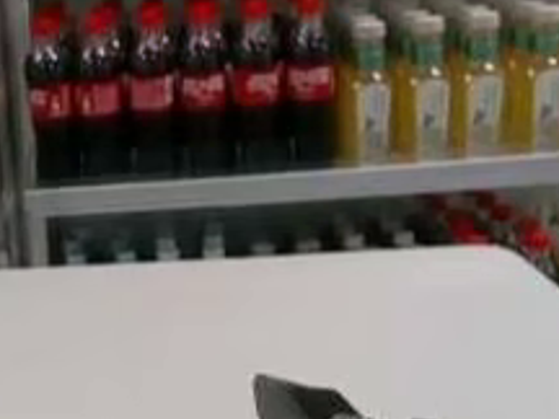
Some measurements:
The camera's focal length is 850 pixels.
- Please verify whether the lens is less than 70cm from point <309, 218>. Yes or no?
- no
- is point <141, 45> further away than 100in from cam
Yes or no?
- no
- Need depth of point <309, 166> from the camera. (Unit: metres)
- Its depth is about 1.214m.
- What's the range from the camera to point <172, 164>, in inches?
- Looks like 46.7in.
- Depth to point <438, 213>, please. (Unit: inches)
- Depth: 54.0in.
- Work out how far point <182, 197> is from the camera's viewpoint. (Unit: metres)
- Somewhere near 1.160m.
